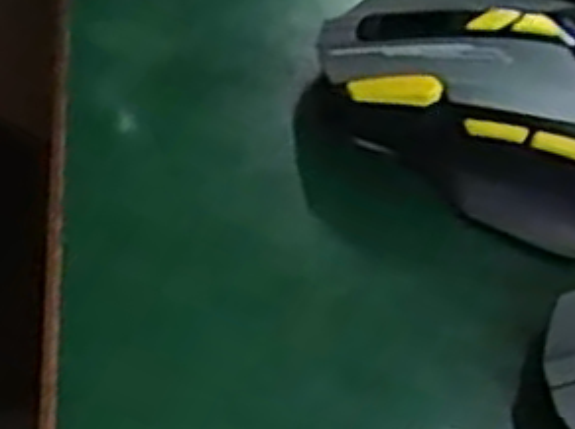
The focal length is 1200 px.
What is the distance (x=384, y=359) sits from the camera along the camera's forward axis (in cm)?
29.7

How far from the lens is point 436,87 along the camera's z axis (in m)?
0.315

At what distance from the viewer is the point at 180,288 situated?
304 mm

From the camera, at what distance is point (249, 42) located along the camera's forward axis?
35.8 cm

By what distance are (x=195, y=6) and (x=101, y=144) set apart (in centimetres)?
6.3

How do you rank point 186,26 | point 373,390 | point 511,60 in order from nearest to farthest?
point 373,390 < point 511,60 < point 186,26

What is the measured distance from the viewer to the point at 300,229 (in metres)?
0.320

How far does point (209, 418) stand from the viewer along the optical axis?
0.926 feet

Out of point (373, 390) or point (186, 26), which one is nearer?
point (373, 390)

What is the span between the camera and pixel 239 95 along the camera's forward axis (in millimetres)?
345

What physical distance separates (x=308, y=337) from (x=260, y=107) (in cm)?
7.6

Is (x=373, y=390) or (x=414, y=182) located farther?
(x=414, y=182)

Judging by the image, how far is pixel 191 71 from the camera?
0.349 meters

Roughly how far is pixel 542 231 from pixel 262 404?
9.3cm

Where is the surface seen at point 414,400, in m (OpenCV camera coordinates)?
(0.030, 0.044, 0.290)

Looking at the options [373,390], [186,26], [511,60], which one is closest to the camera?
[373,390]

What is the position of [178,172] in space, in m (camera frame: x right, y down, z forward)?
(-0.030, -0.011, 0.325)

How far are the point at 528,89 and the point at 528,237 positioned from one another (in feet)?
0.132

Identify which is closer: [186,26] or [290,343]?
[290,343]

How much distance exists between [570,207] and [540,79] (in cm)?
3.5

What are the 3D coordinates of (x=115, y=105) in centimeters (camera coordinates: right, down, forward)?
(-4.9, -3.1, 33.8)

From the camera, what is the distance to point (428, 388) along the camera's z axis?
0.961 feet
